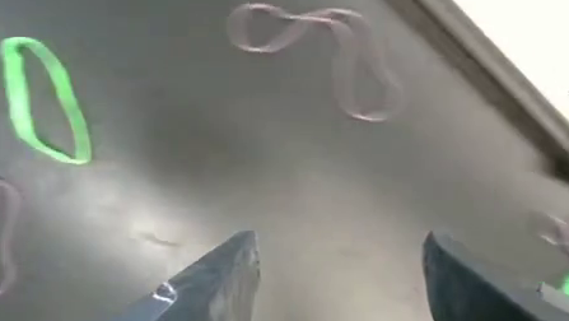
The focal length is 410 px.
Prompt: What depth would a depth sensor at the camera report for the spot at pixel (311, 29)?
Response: 28 cm.

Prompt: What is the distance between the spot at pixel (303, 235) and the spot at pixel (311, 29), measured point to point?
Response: 14 cm.

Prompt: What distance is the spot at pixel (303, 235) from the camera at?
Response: 29 cm.

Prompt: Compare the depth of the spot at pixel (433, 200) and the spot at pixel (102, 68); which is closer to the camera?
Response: The spot at pixel (102, 68).

